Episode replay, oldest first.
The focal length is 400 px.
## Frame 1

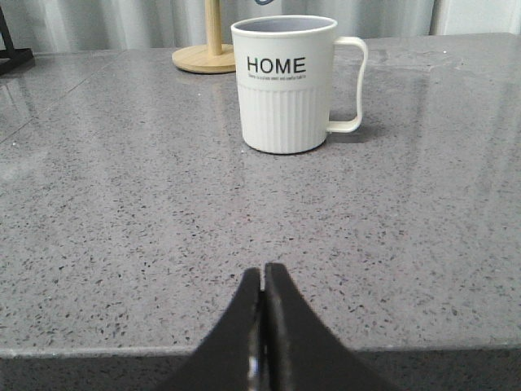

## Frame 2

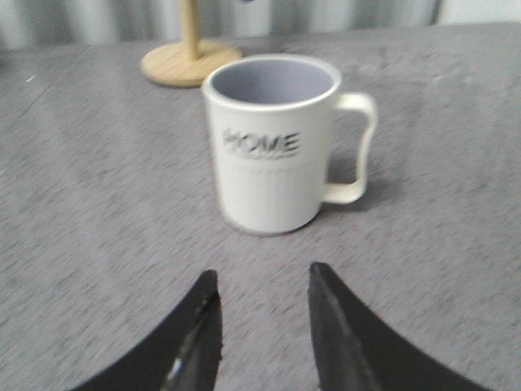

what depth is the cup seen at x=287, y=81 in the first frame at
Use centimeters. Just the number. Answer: 30.3
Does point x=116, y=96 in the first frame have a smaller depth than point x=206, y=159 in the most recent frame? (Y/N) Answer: N
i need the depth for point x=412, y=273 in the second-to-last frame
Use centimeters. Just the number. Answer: 21.3
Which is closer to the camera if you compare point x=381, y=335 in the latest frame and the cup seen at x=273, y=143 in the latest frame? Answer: point x=381, y=335 in the latest frame
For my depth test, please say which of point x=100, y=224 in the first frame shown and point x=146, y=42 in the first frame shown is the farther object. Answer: point x=146, y=42 in the first frame shown
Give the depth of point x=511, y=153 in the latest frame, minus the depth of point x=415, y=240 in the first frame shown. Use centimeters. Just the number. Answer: 11.5
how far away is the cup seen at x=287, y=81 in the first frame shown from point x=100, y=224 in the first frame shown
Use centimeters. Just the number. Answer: 16.6
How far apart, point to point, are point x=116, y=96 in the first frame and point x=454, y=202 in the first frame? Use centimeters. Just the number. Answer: 39.1
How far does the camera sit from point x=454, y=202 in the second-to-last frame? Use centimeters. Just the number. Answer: 26.8
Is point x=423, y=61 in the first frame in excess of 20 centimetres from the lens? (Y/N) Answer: Y
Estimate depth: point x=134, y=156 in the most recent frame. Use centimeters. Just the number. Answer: 36.6
